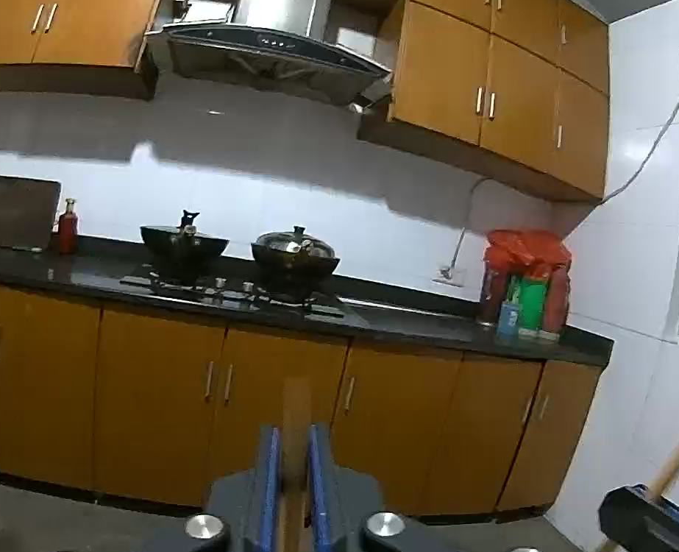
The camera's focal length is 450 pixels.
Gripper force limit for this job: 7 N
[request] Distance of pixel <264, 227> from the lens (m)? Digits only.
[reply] 1.90
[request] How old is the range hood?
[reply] The photo can't show how old the range hood is.
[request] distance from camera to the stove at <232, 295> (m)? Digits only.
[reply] 1.44
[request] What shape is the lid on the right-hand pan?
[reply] A round dome
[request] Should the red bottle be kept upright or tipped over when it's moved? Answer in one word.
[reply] Upright
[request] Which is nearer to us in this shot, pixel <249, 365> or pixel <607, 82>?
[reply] pixel <249, 365>
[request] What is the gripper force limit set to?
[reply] It's set to 7 N
